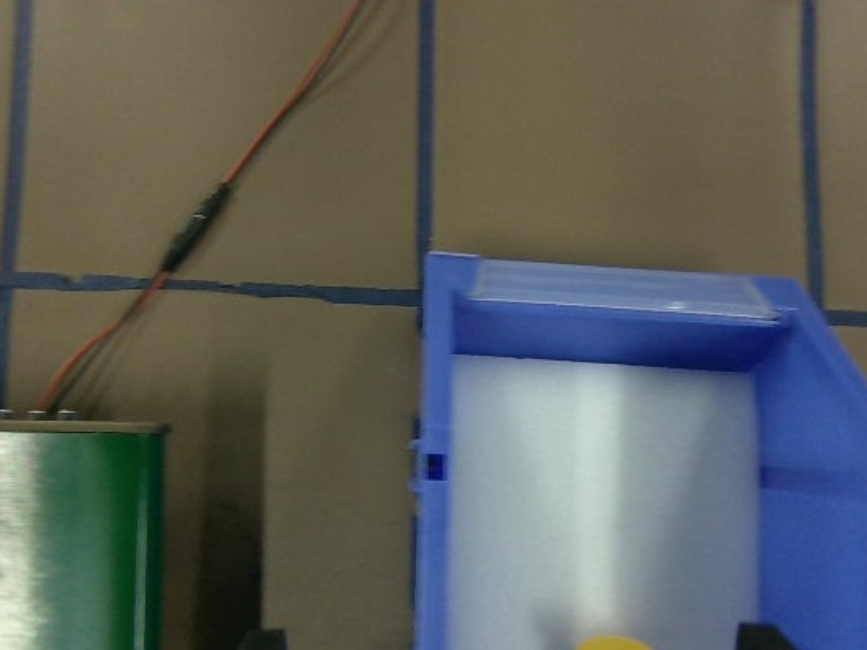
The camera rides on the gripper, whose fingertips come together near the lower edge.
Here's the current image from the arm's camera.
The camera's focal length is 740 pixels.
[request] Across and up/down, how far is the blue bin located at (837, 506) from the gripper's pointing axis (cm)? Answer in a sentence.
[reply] Move the gripper 16.8 cm to the right and 2.2 cm down.
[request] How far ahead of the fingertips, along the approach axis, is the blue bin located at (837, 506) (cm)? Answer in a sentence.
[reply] Only counting the approach direction, the blue bin is forward of the fingertip plane by 18.3 cm.
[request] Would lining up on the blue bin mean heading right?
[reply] yes
